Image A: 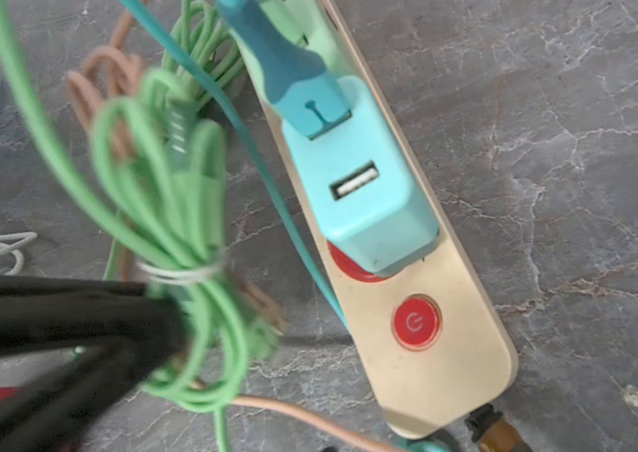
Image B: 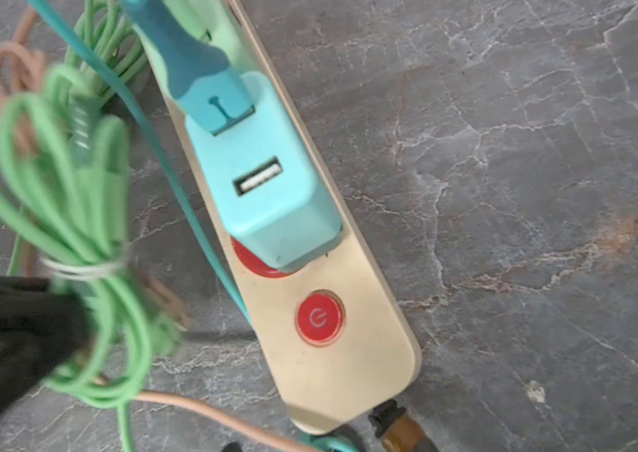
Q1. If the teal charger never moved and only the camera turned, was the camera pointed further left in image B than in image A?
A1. no

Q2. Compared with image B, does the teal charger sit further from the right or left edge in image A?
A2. left

